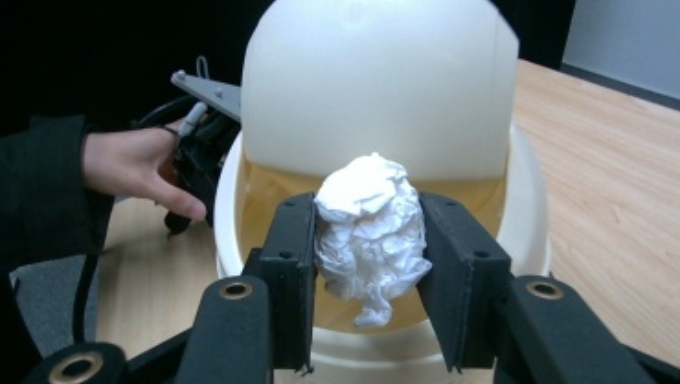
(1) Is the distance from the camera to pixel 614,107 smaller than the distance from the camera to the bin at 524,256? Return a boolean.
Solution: False
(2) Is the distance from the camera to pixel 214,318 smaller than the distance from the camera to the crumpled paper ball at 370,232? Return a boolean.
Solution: True
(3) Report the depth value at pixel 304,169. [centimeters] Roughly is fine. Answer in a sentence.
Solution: From where the picture was taken, pixel 304,169 is about 14 centimeters away.
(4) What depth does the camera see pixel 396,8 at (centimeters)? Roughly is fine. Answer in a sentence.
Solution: Pixel 396,8 lies at roughly 12 centimeters from the camera.
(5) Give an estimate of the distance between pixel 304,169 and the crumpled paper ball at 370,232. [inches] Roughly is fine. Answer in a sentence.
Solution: The distance of pixel 304,169 from the crumpled paper ball at 370,232 is about 2 inches.
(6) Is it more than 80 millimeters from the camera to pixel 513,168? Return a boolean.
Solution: True
